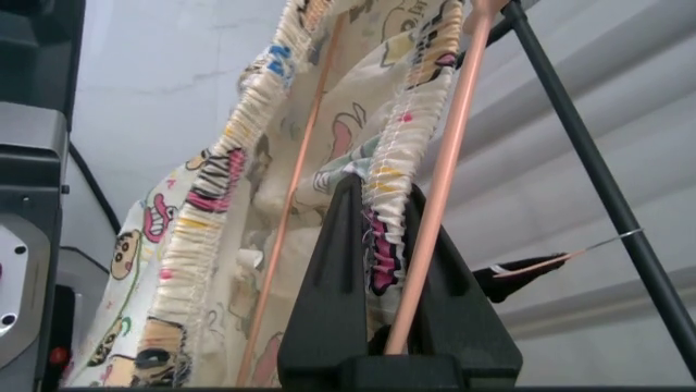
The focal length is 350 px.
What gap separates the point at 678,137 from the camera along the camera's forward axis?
2.449ft

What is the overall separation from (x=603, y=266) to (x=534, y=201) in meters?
0.234

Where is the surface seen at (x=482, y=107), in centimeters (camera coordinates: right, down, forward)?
(44.7, -29.6, 115.8)

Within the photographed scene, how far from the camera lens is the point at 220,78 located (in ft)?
5.109

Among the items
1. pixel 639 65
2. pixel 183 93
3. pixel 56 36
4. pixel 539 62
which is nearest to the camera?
pixel 56 36

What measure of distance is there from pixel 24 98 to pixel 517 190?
1.081m

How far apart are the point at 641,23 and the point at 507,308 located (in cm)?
79.0

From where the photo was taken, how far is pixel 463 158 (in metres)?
1.204

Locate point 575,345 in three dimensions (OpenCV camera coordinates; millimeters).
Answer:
(546, 354, 830)

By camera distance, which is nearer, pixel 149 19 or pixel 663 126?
pixel 663 126

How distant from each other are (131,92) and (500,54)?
1.289 metres

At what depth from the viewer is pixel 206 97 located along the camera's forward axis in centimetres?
147.3

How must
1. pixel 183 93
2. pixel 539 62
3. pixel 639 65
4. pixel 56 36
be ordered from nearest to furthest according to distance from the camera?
1. pixel 56 36
2. pixel 539 62
3. pixel 639 65
4. pixel 183 93

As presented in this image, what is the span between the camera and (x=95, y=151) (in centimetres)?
110.4

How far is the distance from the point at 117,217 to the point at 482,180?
3.773ft

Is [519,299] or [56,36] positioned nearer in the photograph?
[56,36]

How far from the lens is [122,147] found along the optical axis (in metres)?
1.165

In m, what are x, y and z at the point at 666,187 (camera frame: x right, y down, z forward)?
(0.692, -0.020, 0.752)

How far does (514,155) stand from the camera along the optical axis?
1060 millimetres

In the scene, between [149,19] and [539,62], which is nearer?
[539,62]

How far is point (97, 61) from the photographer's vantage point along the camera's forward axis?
48.25 inches

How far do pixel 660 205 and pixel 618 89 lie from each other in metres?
0.298

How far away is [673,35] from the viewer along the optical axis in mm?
789
